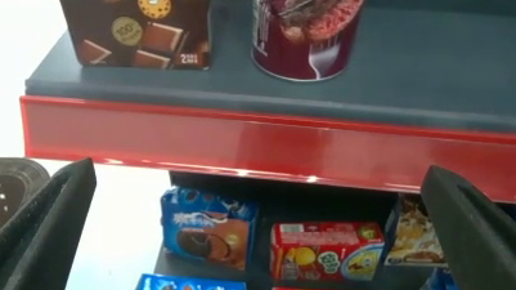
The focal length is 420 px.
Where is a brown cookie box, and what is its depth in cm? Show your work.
Location: (135, 4)
Opposite edges: (64, 16), (207, 16)
Size in pixels = 207 - 64 = 143 px
True size ≈ 9.0 cm
Depth = focal length * true size / size in pixels = 420 * 9.0 / 143 = 26.4 cm
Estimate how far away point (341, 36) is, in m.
0.252
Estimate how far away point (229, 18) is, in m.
0.324
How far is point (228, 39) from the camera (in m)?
0.304
